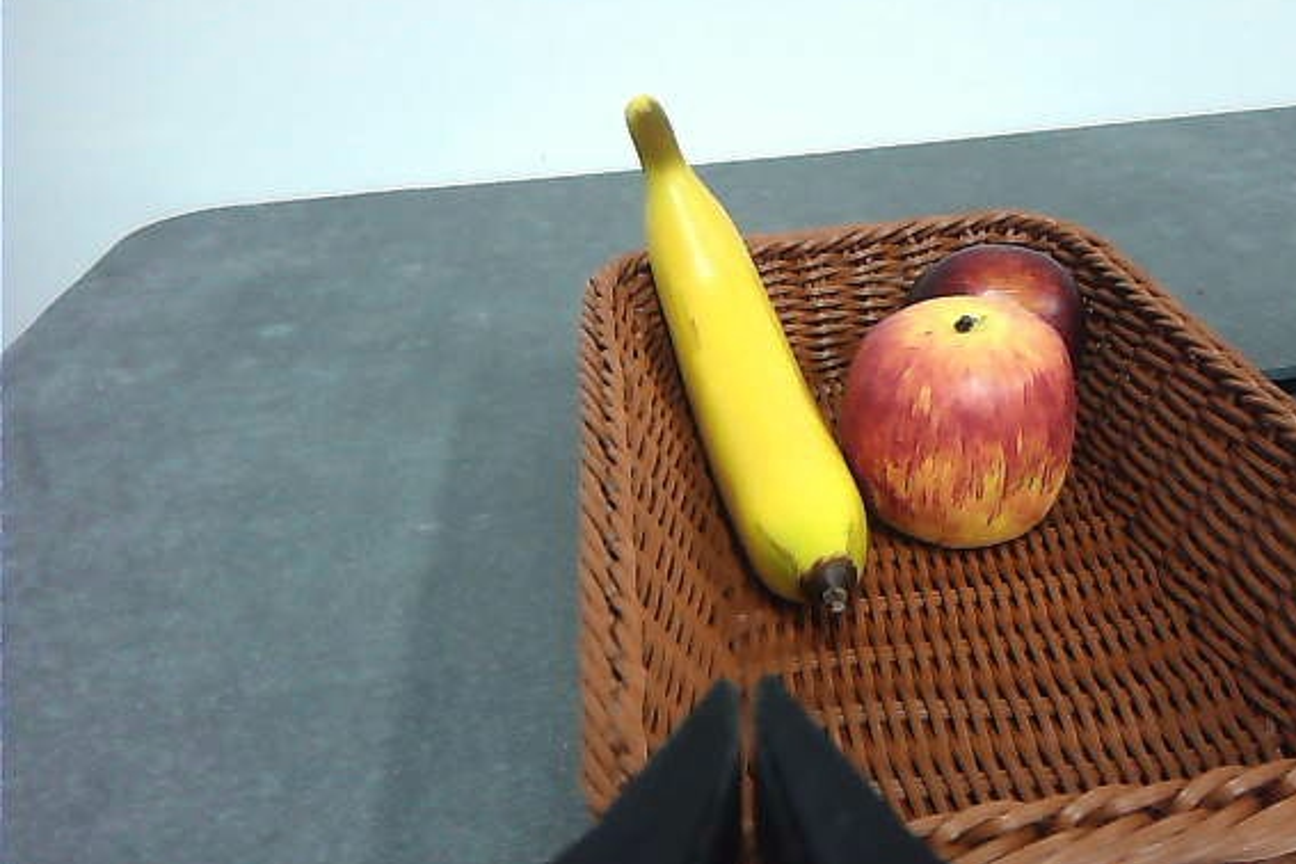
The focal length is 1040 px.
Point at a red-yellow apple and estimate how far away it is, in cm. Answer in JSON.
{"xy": [956, 419], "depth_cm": 28.7}
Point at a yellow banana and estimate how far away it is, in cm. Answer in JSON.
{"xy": [789, 492], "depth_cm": 28.2}
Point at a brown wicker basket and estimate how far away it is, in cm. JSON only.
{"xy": [1192, 686], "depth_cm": 27.1}
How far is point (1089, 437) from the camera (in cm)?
35.6
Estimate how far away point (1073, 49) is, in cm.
69.8
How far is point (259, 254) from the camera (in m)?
0.603
